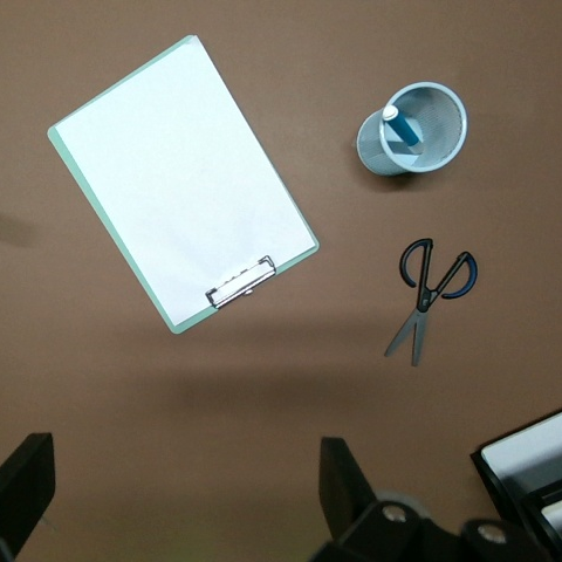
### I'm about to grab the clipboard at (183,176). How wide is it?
22.2 cm

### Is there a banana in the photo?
No

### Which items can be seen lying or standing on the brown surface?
Clipboard with paper, scissors, mesh cup with a blue-and-white item inside, black-and-white object

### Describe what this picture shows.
A brown surface seen from above holds several office supplies, with dark gripper parts showing along the bottom edge.

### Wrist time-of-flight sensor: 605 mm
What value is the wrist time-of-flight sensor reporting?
The wrist time-of-flight sensor is reporting 605 mm.

